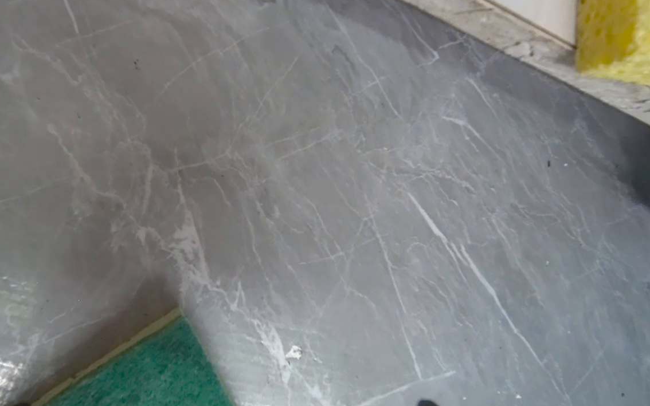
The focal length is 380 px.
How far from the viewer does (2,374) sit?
0.12 m

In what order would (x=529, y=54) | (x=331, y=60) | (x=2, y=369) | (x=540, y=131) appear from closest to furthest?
(x=2, y=369) < (x=529, y=54) < (x=331, y=60) < (x=540, y=131)

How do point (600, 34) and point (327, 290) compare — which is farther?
point (327, 290)

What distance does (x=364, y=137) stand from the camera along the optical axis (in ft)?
0.63

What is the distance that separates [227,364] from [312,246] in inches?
2.43

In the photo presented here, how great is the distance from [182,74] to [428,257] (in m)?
0.14

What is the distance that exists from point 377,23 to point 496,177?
0.10 meters

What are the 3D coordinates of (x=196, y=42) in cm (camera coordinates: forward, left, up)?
(15.3, 5.4, 6.3)

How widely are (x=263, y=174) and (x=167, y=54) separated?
62mm

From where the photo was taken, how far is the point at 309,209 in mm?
179

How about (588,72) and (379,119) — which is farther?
(379,119)

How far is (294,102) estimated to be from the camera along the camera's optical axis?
0.573 ft

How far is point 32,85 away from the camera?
12.3cm

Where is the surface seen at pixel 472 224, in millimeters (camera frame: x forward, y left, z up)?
(224, -71, -11)

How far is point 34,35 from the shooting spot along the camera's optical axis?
0.403 ft

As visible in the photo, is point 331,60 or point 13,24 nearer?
point 13,24

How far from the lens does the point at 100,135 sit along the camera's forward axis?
0.442ft

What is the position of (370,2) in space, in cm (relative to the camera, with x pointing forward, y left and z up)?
(19.3, -1.9, 8.8)

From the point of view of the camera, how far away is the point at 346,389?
0.19 metres

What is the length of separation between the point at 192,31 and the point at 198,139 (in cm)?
4.2

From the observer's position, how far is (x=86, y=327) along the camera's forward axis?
0.436ft

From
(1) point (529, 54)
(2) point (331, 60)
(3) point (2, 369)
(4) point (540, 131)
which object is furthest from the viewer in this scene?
(4) point (540, 131)

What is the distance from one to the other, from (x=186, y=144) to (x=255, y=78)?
41 millimetres
